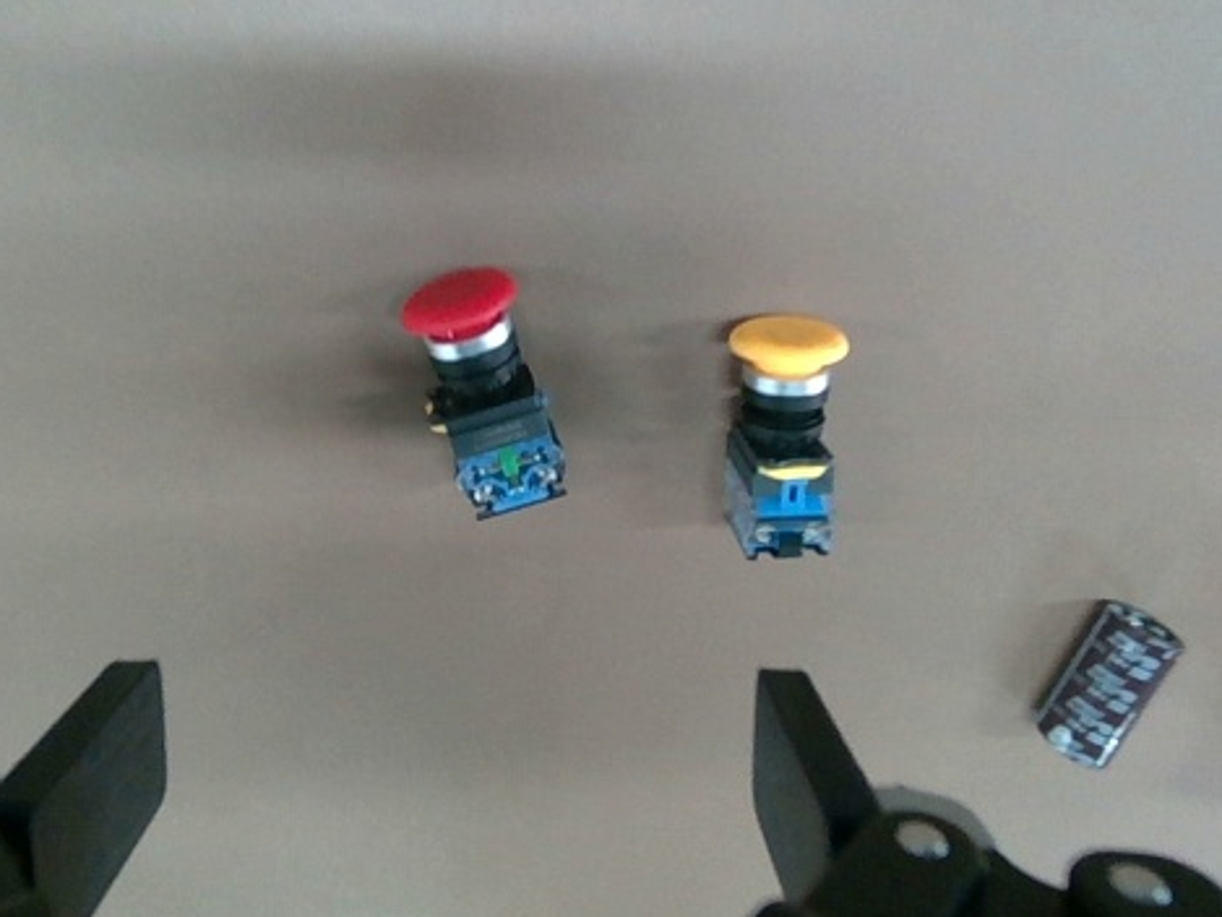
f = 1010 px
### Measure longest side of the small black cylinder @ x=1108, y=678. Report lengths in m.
About 0.07 meters.

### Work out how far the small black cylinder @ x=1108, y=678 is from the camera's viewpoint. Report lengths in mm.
About 396 millimeters.

